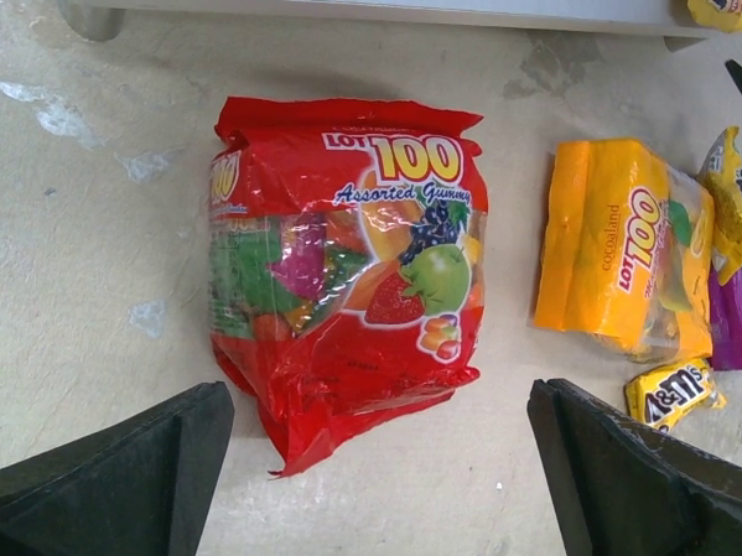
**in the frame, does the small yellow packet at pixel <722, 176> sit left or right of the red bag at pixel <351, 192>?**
right

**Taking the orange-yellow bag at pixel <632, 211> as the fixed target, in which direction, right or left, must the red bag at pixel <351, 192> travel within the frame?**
right

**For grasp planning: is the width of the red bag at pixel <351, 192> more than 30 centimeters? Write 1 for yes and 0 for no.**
0

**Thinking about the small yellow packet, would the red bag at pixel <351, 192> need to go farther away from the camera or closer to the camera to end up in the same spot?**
farther

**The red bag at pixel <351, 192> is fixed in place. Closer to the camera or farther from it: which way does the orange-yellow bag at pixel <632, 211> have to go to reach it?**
closer

